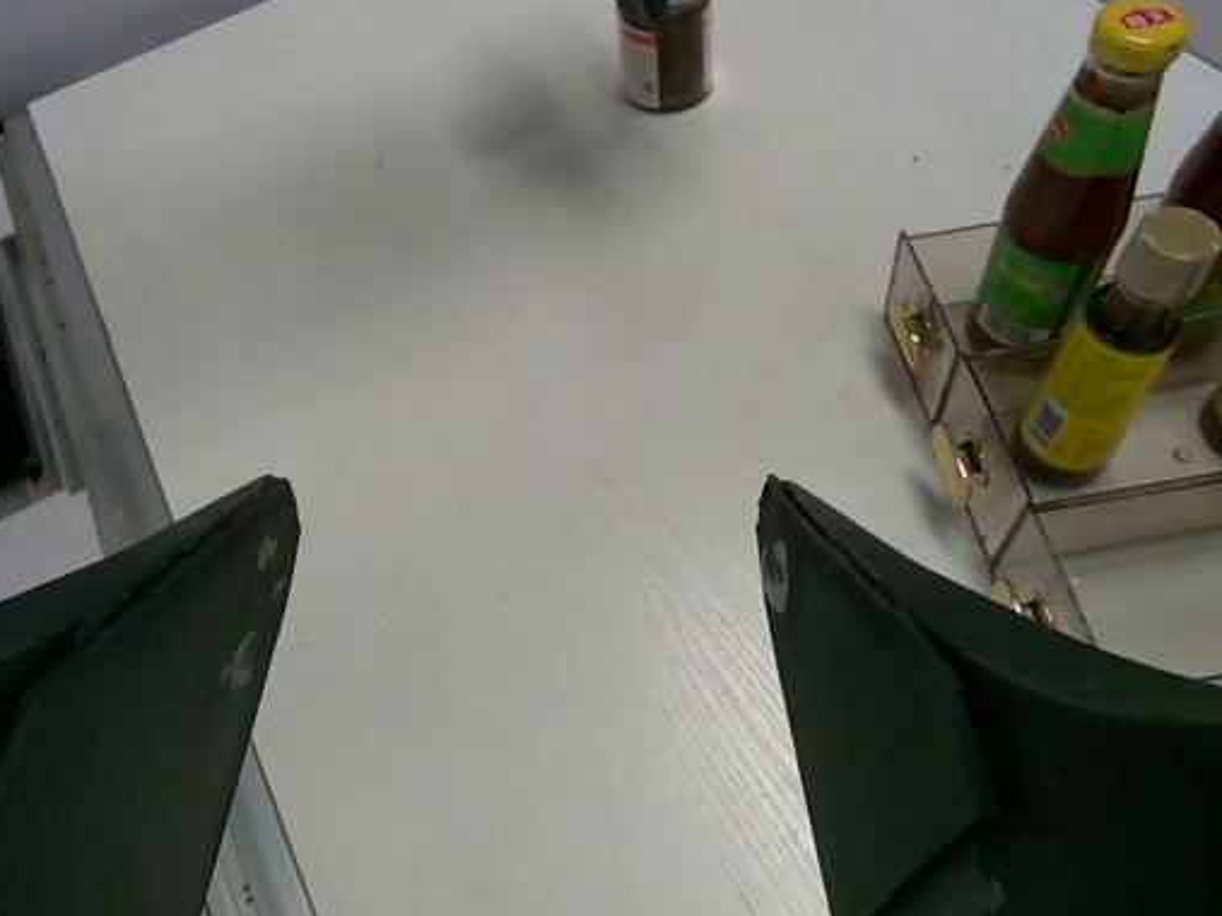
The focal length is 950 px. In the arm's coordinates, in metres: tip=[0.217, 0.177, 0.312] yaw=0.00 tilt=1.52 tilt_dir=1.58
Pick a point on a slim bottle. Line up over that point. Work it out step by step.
Slim bottle: at (1073, 194)
Spot straight below the gripper: (633, 864)
Offset right in the image ≈ 0.206 m
Offset up in the image ≈ 0.238 m
Image right, in the arm's axes = (cos(yaw), sin(yaw)) = (cos(0.00), sin(0.00)) = (1.000, 0.000)
Image up, in the arm's axes = (-sin(yaw), cos(yaw)) = (0.000, 1.000)
Move = offset right · image right + offset up · image up = 0.206 · (1.000, 0.000) + 0.238 · (0.000, 1.000) = (0.206, 0.238) m
Goal = tip + move = (0.217, 0.177) + (0.206, 0.238) = (0.423, 0.415) m
Distance to move = √(0.206² + 0.238²) = 0.315 m
Lined up already (within 0.02 m)? 0.315 ≥ 0.02, so no
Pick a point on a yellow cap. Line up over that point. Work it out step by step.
Yellow cap: at (1136, 32)
Spot straight below the gripper: (633, 864)
Offset right in the image ≈ 0.210 m
Offset up in the image ≈ 0.248 m
Image right, in the arm's axes = (cos(yaw), sin(yaw)) = (cos(0.00), sin(0.00)) = (1.000, 0.000)
Image up, in the arm's axes = (-sin(yaw), cos(yaw)) = (0.000, 1.000)
Move = offset right · image right + offset up · image up = 0.210 · (1.000, 0.000) + 0.248 · (0.000, 1.000) = (0.210, 0.248) m
Goal = tip + move = (0.217, 0.177) + (0.210, 0.248) = (0.427, 0.425) m
Distance to move = √(0.210² + 0.248²) = 0.325 m
Lined up already (within 0.02 m)? 0.325 ≥ 0.02, so no
